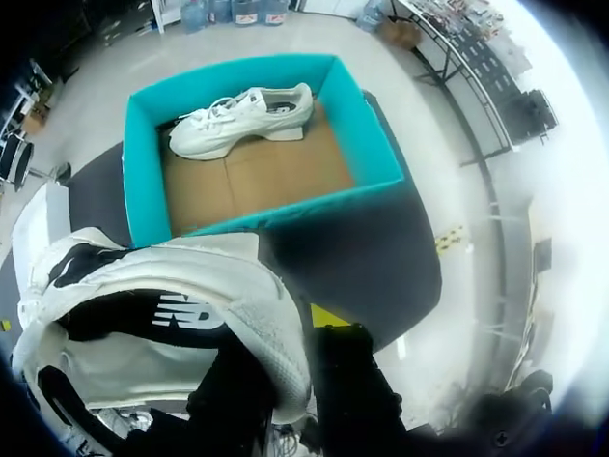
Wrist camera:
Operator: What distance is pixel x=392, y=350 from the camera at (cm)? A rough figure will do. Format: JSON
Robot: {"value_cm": 130}
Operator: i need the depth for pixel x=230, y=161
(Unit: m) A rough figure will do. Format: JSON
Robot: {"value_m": 0.38}
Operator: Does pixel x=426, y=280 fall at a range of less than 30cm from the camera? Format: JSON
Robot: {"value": false}
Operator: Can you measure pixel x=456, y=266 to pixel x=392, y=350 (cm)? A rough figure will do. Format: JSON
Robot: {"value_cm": 101}
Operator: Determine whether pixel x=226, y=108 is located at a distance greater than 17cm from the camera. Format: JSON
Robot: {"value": true}
